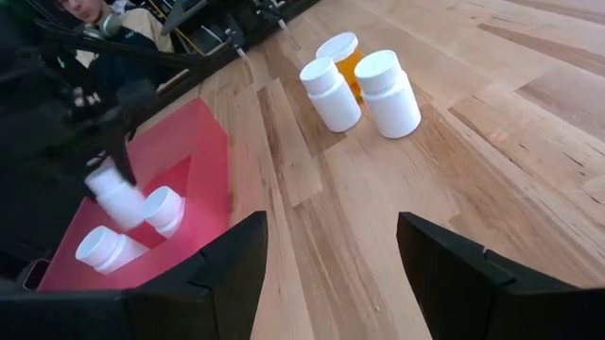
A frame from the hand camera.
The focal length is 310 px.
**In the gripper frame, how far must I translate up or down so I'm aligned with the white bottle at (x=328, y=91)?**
2.3 cm up

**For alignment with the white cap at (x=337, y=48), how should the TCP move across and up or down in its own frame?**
1.8 cm right / 6.3 cm up

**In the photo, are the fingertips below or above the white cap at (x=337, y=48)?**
Below

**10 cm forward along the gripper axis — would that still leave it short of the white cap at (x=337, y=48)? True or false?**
True

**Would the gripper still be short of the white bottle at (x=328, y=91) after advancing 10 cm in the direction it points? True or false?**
True

